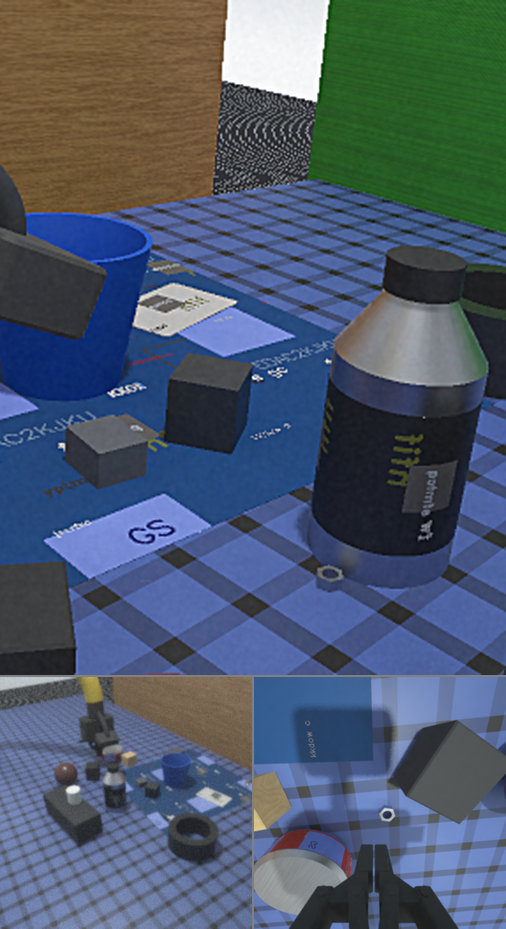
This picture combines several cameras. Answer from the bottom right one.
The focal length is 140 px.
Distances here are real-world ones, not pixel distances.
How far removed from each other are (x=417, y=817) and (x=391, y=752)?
6.6 centimetres

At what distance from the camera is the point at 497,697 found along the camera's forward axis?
4.05 inches

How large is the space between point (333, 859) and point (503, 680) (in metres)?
0.180

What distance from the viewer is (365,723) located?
10.3 centimetres

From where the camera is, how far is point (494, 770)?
7.6 centimetres

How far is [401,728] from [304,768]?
0.272ft

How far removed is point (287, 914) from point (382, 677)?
0.945 ft

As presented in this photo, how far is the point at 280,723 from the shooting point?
3.88 inches

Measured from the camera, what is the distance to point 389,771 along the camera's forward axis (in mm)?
119

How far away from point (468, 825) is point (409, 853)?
67 millimetres

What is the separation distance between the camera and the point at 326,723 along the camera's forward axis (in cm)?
10.1

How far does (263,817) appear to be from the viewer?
9.3 centimetres

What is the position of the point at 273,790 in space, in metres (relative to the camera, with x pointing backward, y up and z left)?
(-0.106, 0.010, 0.083)

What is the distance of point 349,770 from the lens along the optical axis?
0.381 feet

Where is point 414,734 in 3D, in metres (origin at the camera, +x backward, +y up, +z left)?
(-0.108, 0.052, -0.026)

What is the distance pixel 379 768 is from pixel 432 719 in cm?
5.2

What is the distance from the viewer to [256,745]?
0.337 feet

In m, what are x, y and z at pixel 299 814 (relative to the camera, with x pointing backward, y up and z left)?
(-0.129, -0.011, 0.077)
